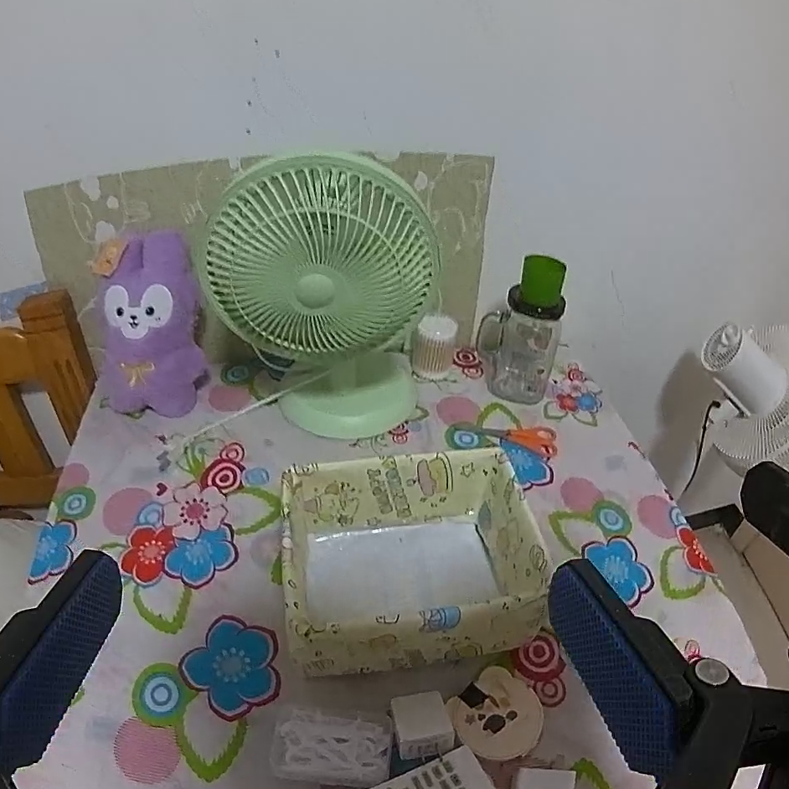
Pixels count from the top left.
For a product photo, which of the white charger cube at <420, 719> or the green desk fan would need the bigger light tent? the green desk fan
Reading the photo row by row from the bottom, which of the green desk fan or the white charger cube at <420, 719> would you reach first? the white charger cube
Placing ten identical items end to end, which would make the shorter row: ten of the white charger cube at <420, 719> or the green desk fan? the white charger cube
